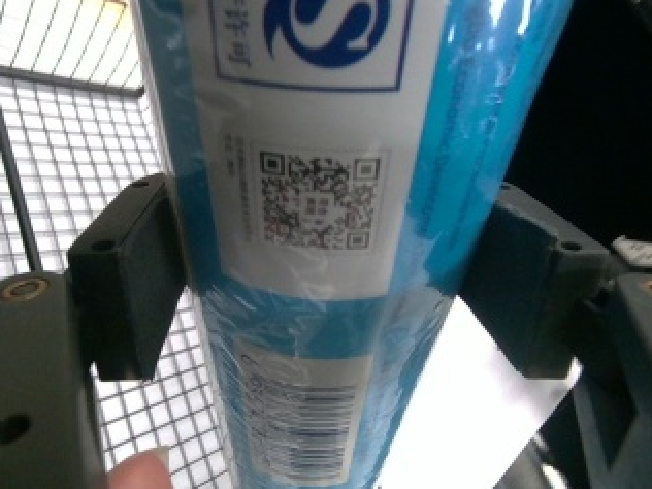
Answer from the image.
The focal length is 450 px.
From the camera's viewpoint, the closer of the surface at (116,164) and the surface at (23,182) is the surface at (23,182).
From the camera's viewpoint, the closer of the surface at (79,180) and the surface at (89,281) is the surface at (89,281).
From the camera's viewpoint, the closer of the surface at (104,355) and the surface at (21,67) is the surface at (104,355).
